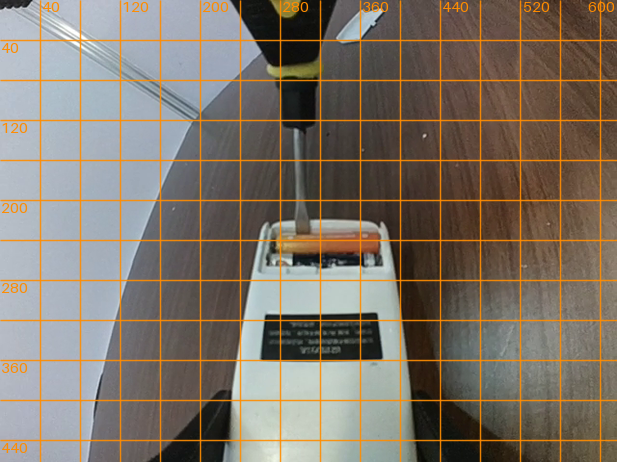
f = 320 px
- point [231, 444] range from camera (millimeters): 73
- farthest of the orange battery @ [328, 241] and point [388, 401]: orange battery @ [328, 241]
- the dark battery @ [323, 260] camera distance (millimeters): 125
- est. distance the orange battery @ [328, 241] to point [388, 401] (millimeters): 68
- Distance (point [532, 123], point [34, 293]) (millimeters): 651
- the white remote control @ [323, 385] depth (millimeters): 86
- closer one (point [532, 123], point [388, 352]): point [388, 352]
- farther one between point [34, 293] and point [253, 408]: point [34, 293]
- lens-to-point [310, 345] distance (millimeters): 95
